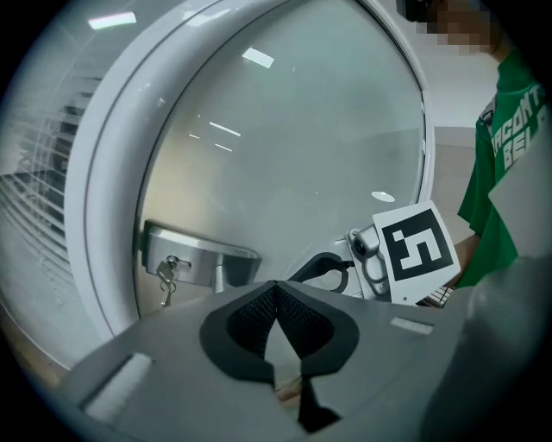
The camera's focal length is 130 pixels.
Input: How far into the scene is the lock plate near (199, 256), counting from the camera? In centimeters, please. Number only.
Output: 15.8
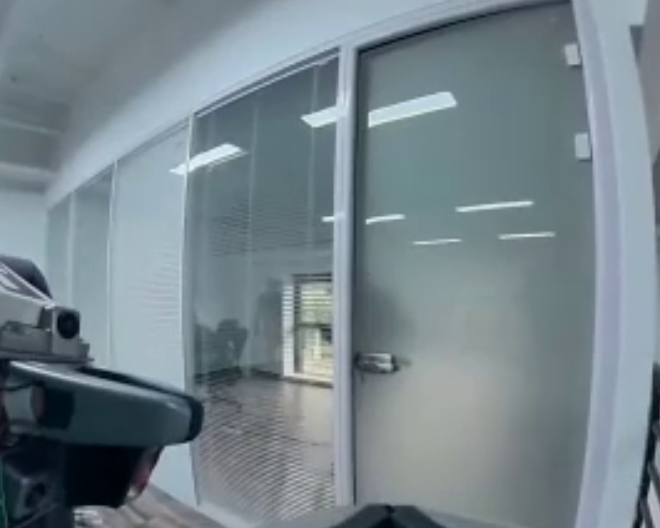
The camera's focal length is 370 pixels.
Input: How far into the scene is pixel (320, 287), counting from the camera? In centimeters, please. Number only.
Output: 154.2
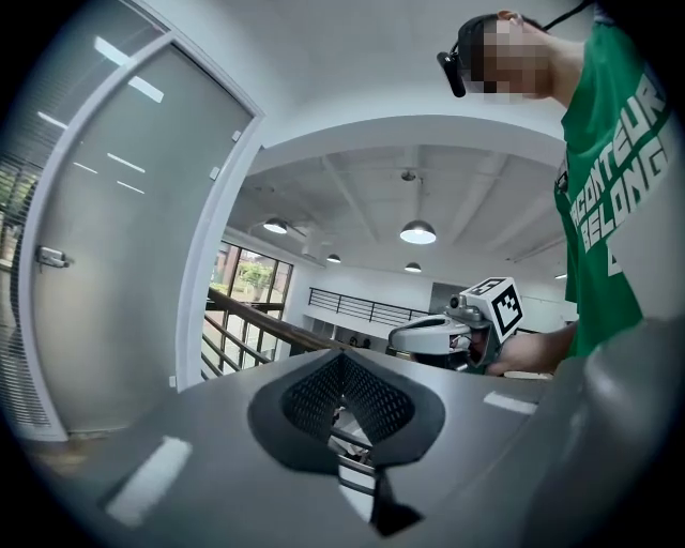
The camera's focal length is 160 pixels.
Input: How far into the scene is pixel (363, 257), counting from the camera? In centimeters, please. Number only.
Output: 646.8
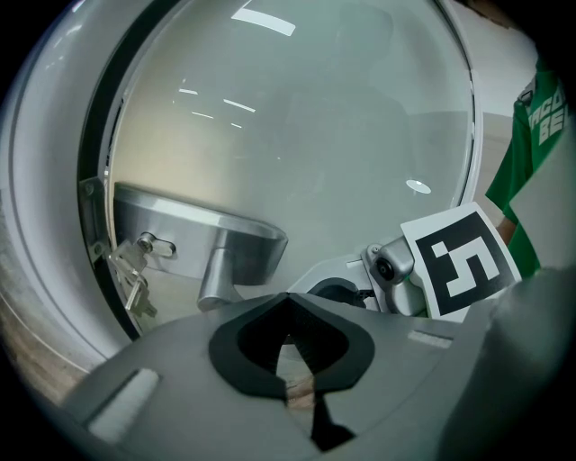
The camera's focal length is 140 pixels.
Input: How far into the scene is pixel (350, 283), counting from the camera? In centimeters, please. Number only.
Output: 11.1
